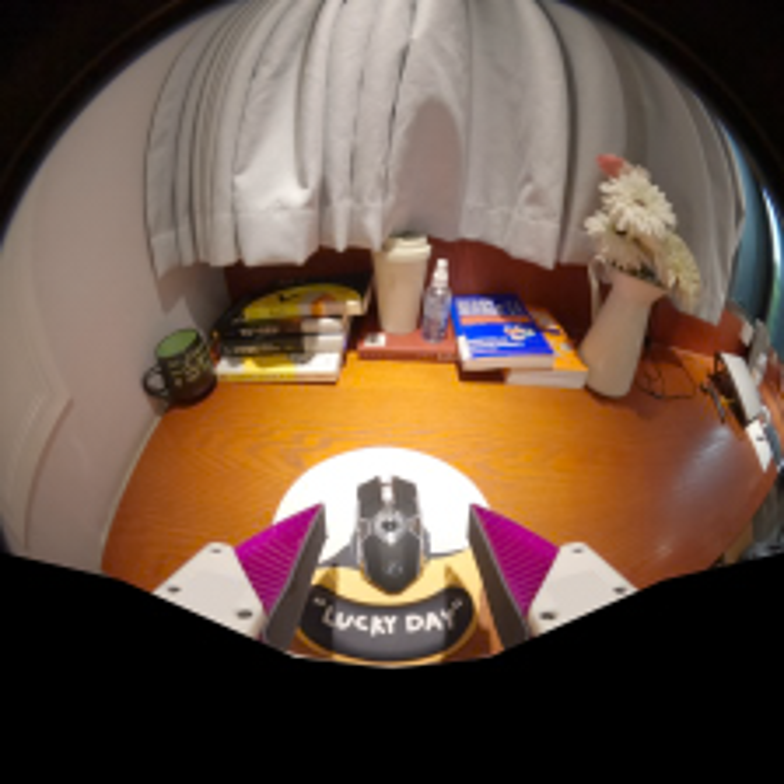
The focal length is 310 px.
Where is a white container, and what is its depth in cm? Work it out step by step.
Position in the image: (404, 281)
Edge pixels: (376, 285), (421, 285)
Size in the image = 421 - 376 = 45 px
Physical size: about 7.1 cm
Depth = focal length * physical size / size in the image = 310 * 7.1 / 45 = 48.9 cm
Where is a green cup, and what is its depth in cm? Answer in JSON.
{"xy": [180, 362], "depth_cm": 36.8}
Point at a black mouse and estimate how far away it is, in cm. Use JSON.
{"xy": [390, 533], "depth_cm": 24.8}
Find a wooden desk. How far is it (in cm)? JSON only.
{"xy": [211, 456], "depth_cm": 35.1}
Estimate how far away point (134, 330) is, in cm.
32.5
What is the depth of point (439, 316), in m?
0.468
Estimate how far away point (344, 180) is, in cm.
30.5
